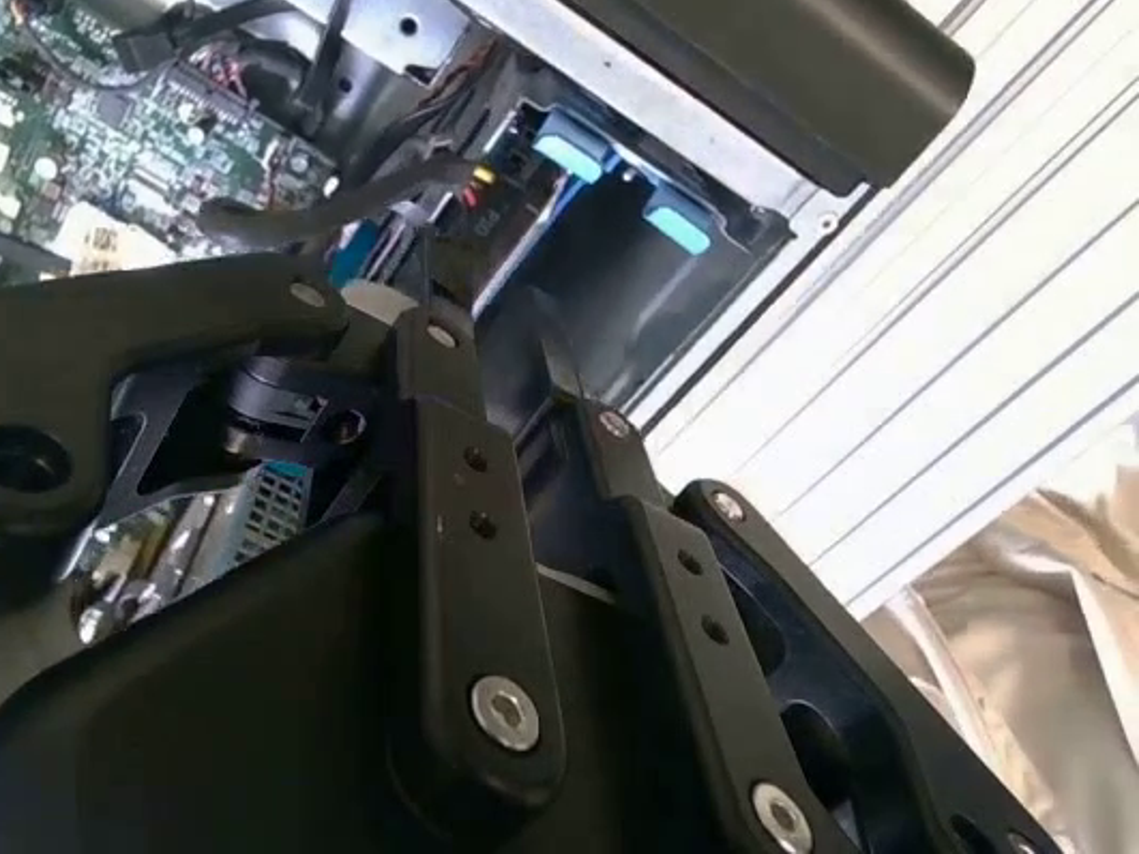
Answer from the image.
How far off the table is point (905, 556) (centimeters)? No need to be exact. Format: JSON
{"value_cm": 0}

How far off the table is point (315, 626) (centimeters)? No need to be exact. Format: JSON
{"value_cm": 29}

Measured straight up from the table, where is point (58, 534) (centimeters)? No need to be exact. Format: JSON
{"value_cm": 29}

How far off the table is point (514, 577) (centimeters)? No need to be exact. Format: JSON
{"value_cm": 28}

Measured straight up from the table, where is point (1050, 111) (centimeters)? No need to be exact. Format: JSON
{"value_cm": 0}

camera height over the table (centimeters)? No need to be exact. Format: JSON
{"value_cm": 34}

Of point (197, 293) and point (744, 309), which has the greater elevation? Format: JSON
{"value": "point (197, 293)"}

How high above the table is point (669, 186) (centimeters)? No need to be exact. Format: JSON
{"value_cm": 15}

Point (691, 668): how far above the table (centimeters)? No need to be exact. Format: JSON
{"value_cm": 29}

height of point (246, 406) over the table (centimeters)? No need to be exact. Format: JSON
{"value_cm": 26}

